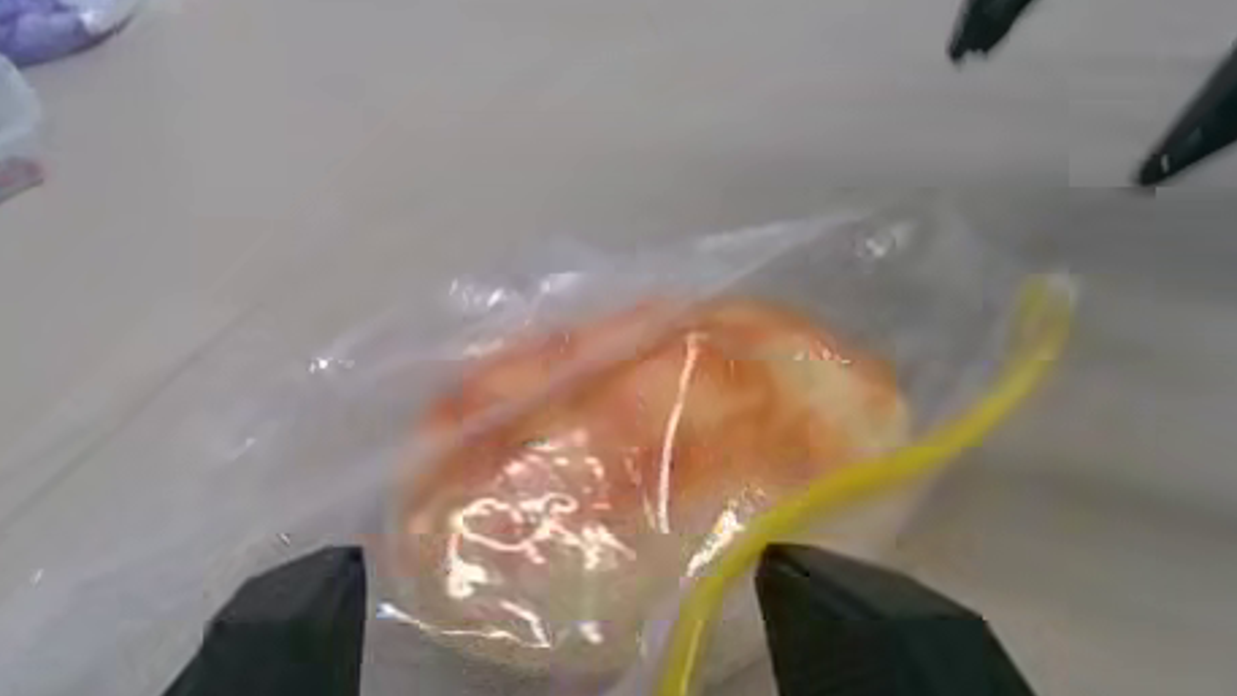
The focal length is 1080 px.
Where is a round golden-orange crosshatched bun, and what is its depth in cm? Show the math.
Location: (610, 448)
Endpoints: (417, 619), (794, 315)
Span in the image = √((794 - 417)² + (619 - 315)²) = 484 px
True span ≈ 8.8 cm
Distance from the camera = focal length × true span / span in the image = 1080 × 8.8 / 484 = 19.6 cm
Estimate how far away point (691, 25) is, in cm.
37.8
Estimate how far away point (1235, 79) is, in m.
0.147
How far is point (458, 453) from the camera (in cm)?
19.1
